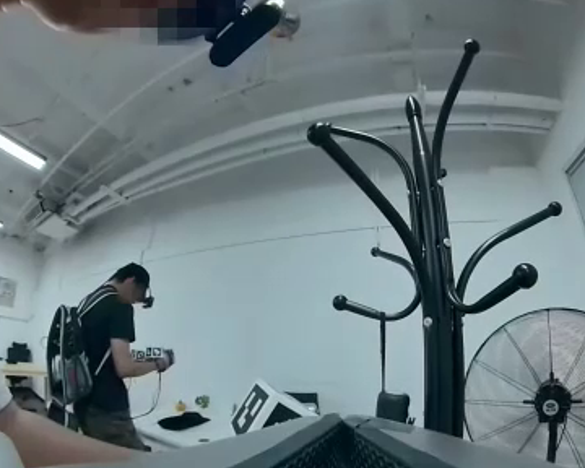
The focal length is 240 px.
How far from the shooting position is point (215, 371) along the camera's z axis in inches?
65.81

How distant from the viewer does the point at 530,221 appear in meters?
0.247

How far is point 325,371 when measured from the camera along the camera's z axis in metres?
1.374

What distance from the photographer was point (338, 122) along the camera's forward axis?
65.45 inches

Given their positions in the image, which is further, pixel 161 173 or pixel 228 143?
pixel 161 173

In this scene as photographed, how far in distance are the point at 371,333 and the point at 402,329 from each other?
19.8cm

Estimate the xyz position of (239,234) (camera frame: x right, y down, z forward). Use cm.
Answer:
(-45.2, 0.1, 215.1)

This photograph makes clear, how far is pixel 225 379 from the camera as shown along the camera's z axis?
5.289ft

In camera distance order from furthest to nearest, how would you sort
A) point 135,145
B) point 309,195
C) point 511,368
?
point 135,145 > point 309,195 > point 511,368

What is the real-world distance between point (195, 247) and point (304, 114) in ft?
4.882

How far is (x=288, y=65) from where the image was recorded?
77.82 inches

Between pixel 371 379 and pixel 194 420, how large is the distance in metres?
1.207

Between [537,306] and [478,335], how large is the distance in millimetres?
449

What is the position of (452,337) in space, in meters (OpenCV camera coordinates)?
(0.182, 0.114, 0.225)

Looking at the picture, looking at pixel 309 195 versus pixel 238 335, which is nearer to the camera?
pixel 238 335

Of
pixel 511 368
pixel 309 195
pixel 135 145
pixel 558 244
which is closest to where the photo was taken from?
pixel 511 368

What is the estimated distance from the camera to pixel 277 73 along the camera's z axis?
77.36 inches

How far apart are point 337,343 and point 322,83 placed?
2.110m

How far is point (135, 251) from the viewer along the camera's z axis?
270.7 centimetres

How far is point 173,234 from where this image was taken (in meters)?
2.534

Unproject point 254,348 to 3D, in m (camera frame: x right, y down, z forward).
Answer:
(-0.295, 0.798, 1.633)

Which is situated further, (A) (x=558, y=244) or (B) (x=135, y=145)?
(B) (x=135, y=145)

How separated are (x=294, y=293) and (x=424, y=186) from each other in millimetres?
1482
